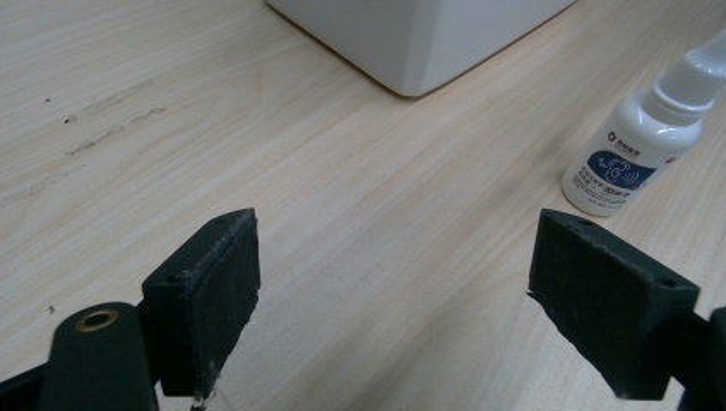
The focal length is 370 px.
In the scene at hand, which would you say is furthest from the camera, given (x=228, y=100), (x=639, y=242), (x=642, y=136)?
(x=228, y=100)

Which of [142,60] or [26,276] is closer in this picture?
[26,276]

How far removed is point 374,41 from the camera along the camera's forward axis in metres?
0.194

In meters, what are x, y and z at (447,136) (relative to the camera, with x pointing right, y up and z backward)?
(0.046, 0.038, -0.204)

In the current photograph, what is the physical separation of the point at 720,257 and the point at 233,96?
258 millimetres

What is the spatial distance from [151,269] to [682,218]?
0.248 m

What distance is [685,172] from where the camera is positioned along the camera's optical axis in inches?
7.83

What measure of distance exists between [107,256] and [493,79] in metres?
0.229

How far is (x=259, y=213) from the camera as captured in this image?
172 millimetres

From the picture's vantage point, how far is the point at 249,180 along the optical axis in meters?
0.181

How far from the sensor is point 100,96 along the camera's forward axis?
208mm

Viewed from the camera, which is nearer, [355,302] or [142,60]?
[355,302]

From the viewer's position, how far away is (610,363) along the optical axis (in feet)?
0.214

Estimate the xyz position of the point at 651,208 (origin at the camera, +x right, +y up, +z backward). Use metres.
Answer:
(0.144, -0.001, -0.184)

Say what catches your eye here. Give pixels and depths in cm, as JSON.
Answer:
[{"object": "bottle", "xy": [637, 146], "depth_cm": 13.9}]

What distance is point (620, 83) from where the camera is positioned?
9.39 inches

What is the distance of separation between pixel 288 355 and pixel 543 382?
9.6 cm

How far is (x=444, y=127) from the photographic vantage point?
20.7 cm
